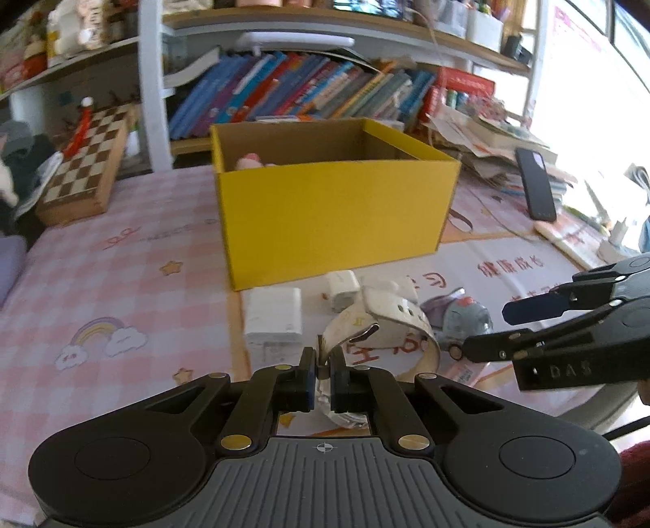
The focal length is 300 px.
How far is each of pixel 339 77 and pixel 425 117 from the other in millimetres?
251

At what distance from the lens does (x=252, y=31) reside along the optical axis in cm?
53.7

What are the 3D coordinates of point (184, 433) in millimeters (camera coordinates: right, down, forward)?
(-33, 36, 59)

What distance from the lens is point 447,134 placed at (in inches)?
22.17

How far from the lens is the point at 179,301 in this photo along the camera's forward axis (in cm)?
26.4

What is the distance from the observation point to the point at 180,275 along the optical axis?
0.293m

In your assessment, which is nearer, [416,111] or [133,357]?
[133,357]

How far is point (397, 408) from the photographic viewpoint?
0.073 metres

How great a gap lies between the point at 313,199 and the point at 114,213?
0.363 metres

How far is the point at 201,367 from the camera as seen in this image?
214mm

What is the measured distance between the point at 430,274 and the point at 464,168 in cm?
47.7

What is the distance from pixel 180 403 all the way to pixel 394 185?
9.74 inches

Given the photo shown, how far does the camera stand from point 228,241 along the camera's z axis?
0.796 ft

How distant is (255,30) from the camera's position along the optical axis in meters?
0.530

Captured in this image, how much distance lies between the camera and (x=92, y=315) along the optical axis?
0.778 feet

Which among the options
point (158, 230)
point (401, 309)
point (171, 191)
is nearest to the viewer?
point (401, 309)

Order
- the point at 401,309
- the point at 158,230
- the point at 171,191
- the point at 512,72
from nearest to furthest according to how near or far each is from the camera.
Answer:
1. the point at 401,309
2. the point at 158,230
3. the point at 171,191
4. the point at 512,72

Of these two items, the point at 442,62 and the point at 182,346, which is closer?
the point at 182,346

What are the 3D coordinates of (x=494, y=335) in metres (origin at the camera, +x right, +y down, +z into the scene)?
(0.096, 0.032, 0.153)

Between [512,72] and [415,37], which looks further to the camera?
[512,72]

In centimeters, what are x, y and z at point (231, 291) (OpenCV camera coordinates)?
(-9.1, 1.1, 28.1)

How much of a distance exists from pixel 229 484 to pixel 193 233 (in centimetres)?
35.7

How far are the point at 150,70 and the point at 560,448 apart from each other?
2.185ft
